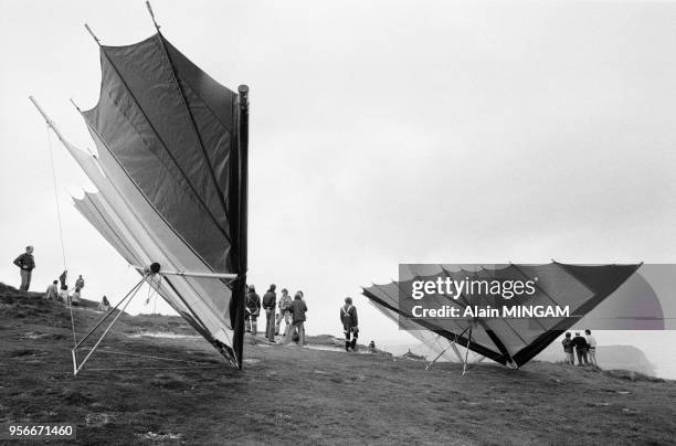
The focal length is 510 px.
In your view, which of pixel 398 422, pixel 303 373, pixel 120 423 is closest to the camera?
pixel 120 423

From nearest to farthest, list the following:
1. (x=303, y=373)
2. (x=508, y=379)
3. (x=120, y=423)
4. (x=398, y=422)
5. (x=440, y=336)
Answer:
(x=120, y=423) → (x=398, y=422) → (x=303, y=373) → (x=508, y=379) → (x=440, y=336)

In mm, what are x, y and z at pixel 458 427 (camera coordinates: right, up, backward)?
(2213, -3749, -9422)

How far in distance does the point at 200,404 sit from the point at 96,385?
1.90 metres

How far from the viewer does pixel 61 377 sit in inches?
368

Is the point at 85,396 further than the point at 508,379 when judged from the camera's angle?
No

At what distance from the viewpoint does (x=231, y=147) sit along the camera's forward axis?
10.2 meters

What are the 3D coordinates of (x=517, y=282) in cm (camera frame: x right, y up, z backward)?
(571, -188, -1639)

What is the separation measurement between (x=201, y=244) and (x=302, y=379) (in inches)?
163

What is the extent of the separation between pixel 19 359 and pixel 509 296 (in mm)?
13532

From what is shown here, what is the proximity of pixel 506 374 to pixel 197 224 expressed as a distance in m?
11.4

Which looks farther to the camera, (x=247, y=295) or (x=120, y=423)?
(x=247, y=295)

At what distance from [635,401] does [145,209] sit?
12963 mm

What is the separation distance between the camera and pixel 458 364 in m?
18.5

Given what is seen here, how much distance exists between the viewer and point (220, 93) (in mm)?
10219

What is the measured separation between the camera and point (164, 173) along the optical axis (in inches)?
430

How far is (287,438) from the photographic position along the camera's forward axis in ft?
25.3

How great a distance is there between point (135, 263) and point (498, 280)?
1120 cm

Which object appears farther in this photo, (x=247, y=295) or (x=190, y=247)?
(x=247, y=295)

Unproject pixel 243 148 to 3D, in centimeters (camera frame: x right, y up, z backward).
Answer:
(-183, 145, -999)

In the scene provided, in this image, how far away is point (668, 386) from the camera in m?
16.9

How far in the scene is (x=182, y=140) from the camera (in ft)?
34.7

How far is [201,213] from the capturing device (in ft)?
34.4
